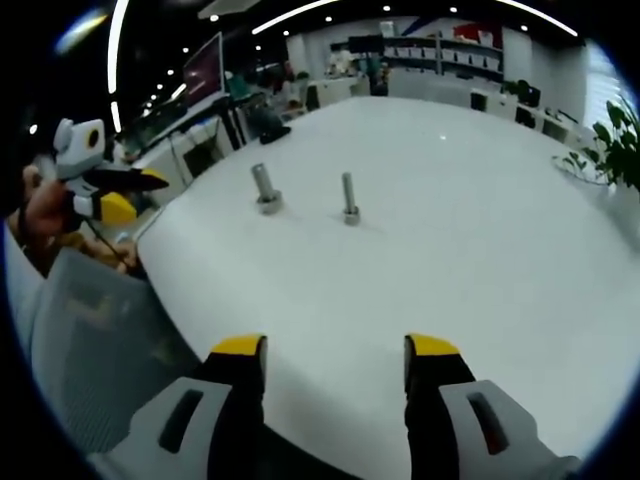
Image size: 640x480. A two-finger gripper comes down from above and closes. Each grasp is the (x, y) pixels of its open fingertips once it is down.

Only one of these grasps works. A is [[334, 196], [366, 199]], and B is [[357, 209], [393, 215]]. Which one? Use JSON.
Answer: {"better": "A", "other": "misses"}

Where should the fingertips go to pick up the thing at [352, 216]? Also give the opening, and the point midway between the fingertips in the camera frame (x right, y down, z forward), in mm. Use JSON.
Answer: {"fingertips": [[330, 200], [368, 196]], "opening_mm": 41, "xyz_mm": [25, -49, 221]}

